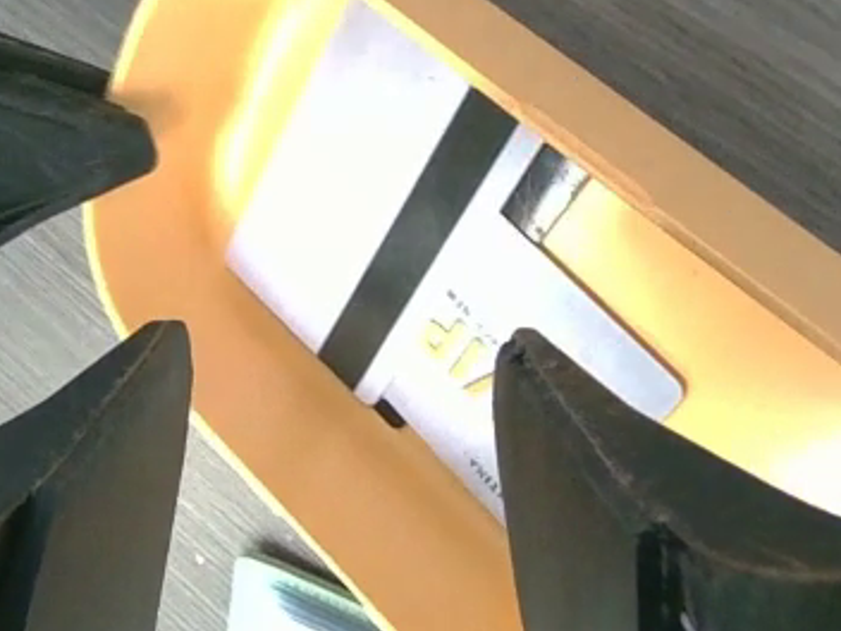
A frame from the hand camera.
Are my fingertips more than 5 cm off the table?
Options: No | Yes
Yes
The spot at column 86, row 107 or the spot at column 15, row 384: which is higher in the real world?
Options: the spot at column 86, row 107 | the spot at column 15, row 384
the spot at column 86, row 107
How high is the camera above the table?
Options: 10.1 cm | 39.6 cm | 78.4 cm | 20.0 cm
20.0 cm
